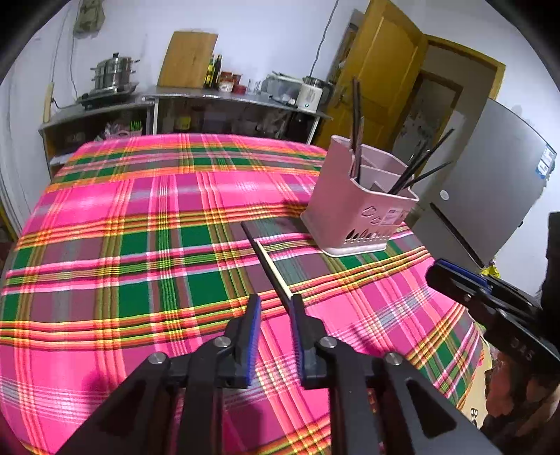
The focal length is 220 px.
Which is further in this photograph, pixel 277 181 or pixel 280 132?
pixel 280 132

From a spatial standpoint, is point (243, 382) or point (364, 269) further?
point (364, 269)

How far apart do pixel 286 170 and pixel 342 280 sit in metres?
0.284

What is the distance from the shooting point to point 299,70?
129.7 cm

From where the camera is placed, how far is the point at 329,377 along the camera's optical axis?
6.5 centimetres

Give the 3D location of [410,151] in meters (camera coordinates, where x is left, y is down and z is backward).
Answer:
(-2.487, -1.744, -3.191)

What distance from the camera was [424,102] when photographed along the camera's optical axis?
93.20 inches

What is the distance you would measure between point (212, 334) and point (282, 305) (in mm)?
79

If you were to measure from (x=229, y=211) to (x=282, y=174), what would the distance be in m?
0.179

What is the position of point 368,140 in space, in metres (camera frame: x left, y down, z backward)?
(-0.825, -0.947, -1.664)

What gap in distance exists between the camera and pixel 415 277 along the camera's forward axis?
0.323 metres

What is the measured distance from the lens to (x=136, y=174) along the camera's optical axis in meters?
0.307

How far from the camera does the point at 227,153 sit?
17.39 inches

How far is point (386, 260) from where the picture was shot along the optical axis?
329 millimetres

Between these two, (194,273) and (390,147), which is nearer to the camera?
(194,273)

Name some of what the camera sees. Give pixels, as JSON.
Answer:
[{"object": "grey fridge", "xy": [490, 196]}]

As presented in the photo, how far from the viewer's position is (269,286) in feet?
0.773

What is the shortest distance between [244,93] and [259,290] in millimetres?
1511
